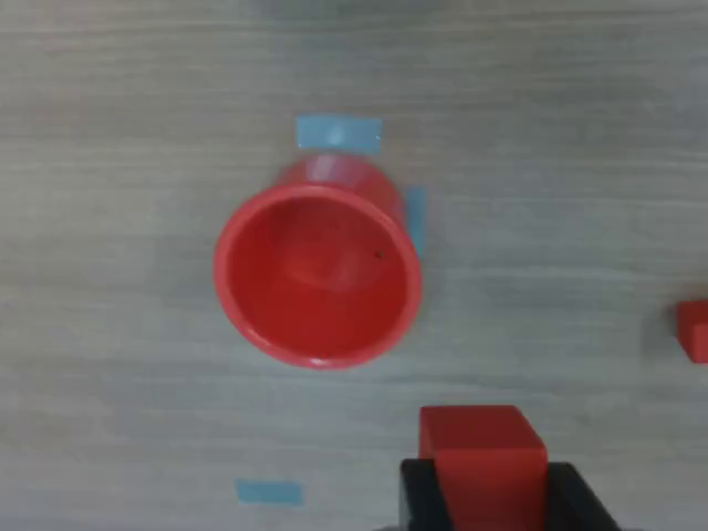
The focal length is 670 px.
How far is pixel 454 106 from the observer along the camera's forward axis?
337 mm

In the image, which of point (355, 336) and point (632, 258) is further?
point (632, 258)

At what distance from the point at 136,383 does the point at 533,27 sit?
1.029 feet

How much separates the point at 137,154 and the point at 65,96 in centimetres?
4.5

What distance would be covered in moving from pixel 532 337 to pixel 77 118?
27.8cm

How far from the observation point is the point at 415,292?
11.87 inches

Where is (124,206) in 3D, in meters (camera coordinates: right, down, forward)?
(-0.128, -0.034, 0.381)

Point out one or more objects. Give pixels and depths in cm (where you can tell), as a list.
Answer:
- red cube (483, 448)
- red cup (319, 276): 37.3 cm

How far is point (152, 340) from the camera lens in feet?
1.38

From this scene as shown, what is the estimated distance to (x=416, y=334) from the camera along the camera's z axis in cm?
39.9

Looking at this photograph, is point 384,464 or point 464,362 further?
point 384,464

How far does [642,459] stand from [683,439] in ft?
0.09

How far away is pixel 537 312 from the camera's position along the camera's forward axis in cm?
38.4

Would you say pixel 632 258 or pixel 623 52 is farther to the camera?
pixel 632 258

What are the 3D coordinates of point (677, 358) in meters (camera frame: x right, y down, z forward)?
(0.184, 0.052, 0.388)

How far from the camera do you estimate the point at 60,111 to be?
1.180 ft

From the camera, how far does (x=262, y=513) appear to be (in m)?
0.48

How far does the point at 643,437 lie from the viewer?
0.41m
